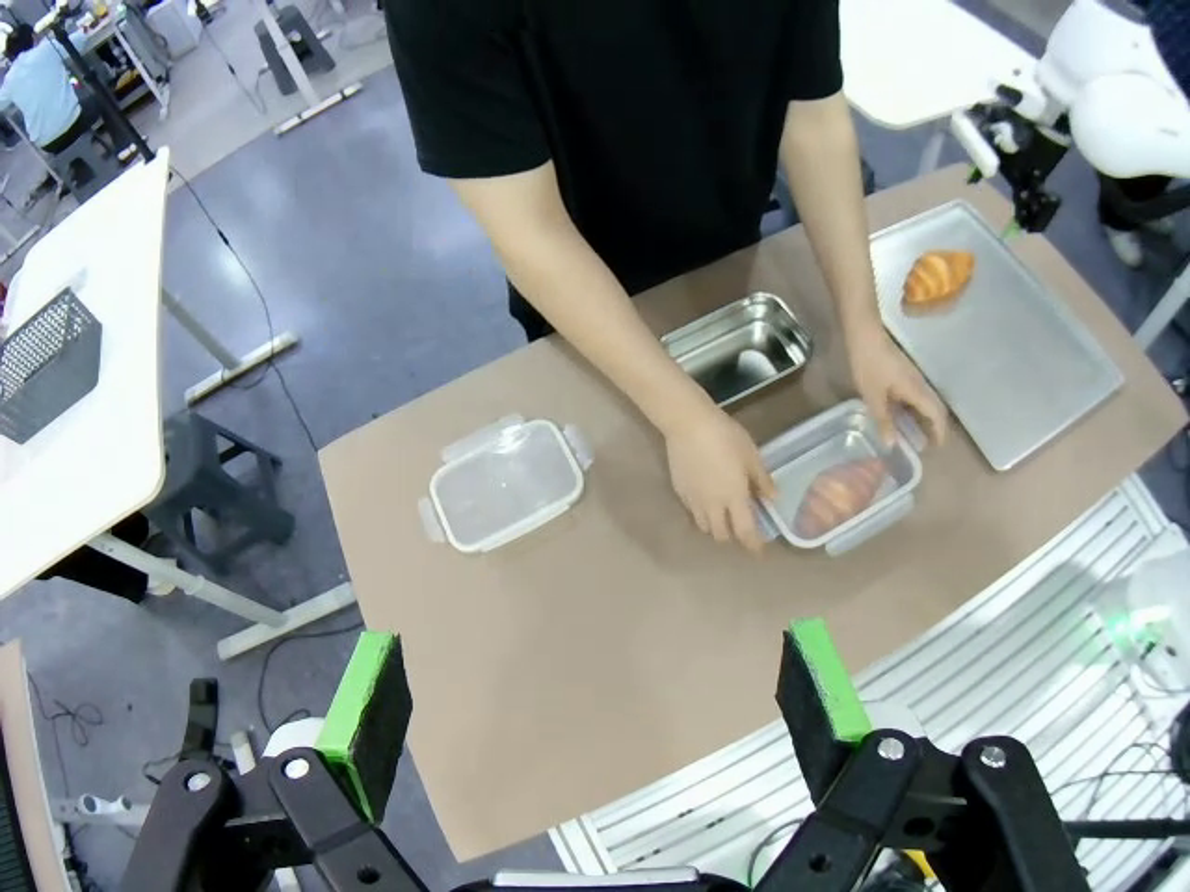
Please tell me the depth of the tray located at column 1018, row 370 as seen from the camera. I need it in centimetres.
About 82.0 centimetres.

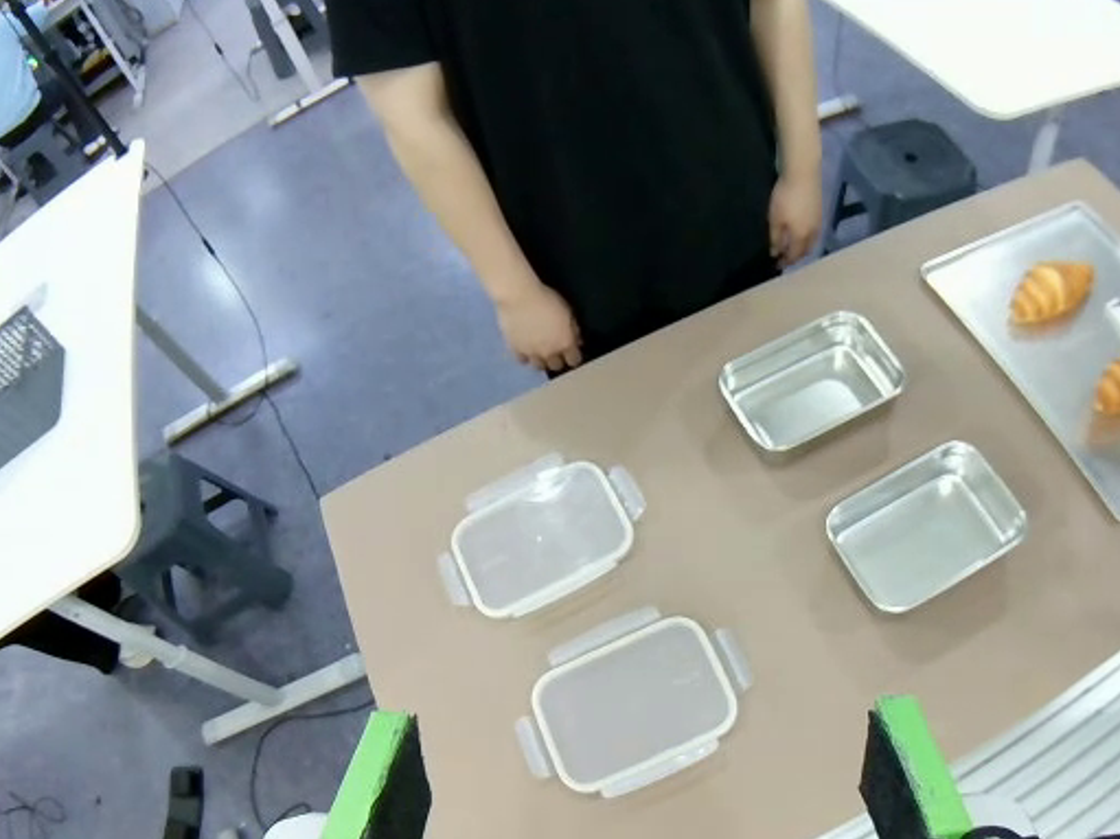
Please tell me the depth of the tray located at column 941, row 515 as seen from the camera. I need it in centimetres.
About 80.3 centimetres.

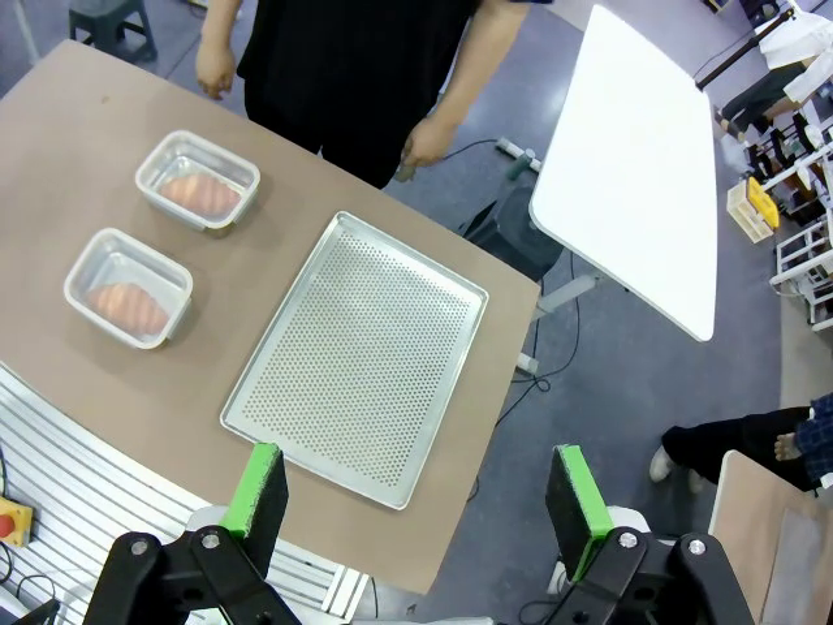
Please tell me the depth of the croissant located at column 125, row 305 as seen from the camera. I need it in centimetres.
About 59.0 centimetres.

